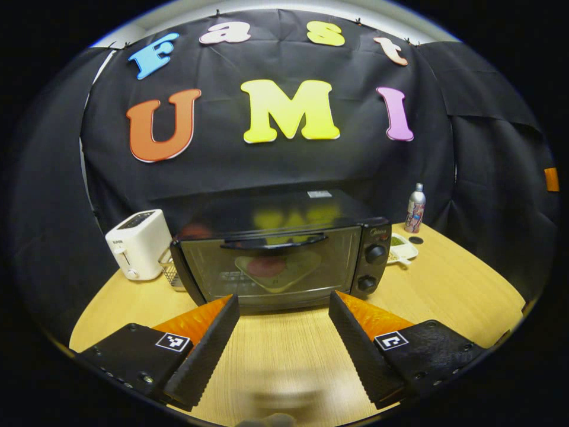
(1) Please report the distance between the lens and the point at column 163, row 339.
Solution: 59mm
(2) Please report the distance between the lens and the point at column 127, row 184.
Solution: 484mm
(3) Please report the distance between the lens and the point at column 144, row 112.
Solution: 433mm
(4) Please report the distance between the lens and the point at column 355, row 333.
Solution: 81mm
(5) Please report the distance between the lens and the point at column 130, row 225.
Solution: 355mm
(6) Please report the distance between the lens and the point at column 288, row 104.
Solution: 535mm
